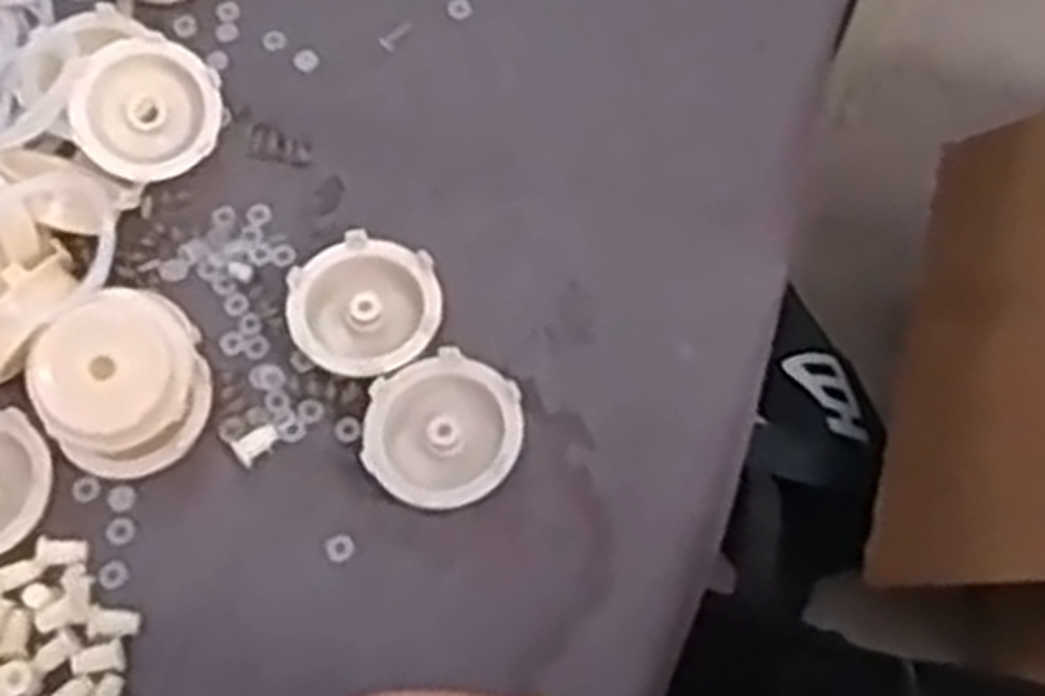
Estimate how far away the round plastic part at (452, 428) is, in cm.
49.0
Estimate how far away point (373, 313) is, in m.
0.501
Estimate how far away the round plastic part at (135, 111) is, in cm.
53.3
